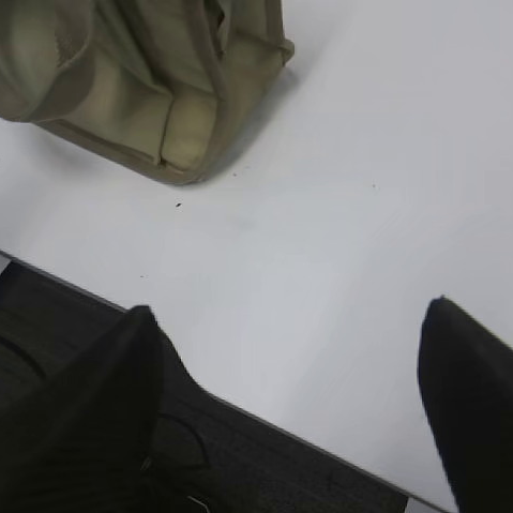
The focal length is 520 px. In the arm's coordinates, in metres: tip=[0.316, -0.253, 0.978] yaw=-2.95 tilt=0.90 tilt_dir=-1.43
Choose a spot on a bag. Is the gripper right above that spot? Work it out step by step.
Bag: at (150, 84)
Where the gripper would land: (251, 487)
Error right in the picture ≈ -0.078 m
Error up in the picture ≈ 0.209 m
Picture right, in the arm's axes = (cos(yaw), sin(yaw)) = (cos(-2.95), sin(-2.95)) = (-0.982, -0.190)
Picture up, in the arm's axes = (-sin(yaw), cos(yaw)) = (0.190, -0.982)
Move = error right × picture right + error up × picture up = -0.078 × (-0.982, -0.190) + 0.209 × (0.190, -0.982) = (0.116, -0.190) m
New position = tip + move = (0.316, -0.253) + (0.116, -0.190) = (0.432, -0.443) m
Distance to move = √(0.116² + (-0.190)²) = 0.223 m
Lined up (within 0.02 m)? 0.223 ≥ 0.02, so no
